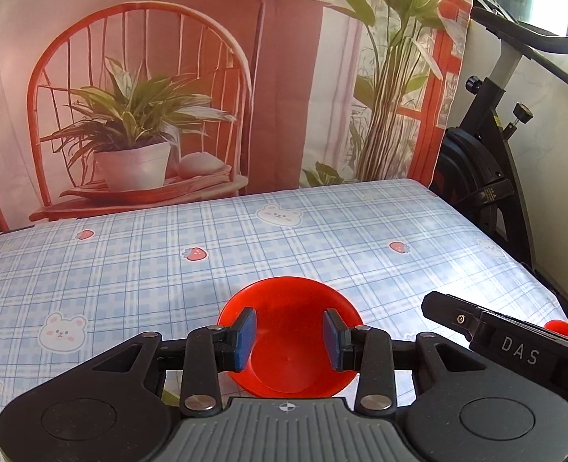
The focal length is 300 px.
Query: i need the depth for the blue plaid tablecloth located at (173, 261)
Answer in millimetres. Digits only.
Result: 342
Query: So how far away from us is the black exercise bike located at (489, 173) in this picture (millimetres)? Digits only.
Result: 639
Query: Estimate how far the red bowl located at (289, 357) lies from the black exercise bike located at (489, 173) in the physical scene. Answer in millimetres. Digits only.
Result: 711
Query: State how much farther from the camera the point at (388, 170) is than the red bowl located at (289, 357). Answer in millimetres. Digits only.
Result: 426
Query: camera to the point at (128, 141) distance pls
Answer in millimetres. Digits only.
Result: 447
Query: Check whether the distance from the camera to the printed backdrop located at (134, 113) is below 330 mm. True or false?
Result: false
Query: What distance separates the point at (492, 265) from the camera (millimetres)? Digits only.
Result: 376
